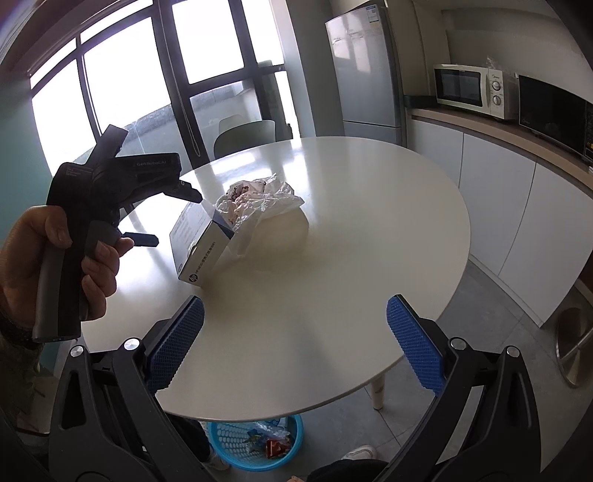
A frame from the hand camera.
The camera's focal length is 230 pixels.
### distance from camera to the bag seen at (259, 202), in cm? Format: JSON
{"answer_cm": 26.5}

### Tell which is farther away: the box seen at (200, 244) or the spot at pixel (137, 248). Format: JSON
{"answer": "spot at pixel (137, 248)"}

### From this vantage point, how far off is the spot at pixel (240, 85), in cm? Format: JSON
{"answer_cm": 168.1}

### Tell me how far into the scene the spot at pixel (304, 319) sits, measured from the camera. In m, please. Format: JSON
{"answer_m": 0.184}

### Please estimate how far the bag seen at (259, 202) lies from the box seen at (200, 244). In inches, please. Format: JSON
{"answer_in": 3.4}

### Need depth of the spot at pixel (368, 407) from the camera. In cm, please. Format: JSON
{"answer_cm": 60.8}

